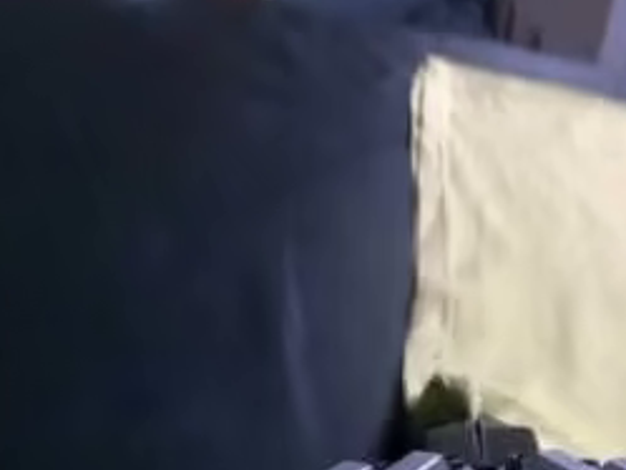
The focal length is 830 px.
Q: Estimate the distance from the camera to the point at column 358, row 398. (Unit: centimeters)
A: 32.3
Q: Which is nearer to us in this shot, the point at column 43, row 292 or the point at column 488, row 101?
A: point at column 43, row 292
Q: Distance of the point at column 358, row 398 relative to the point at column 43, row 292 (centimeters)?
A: 13.6
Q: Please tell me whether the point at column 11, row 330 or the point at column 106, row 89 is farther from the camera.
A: point at column 106, row 89
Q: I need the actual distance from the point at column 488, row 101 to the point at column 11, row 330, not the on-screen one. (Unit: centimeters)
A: 37.5
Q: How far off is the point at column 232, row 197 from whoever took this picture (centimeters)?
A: 44.0
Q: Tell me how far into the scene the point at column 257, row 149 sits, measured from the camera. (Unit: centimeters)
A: 48.8
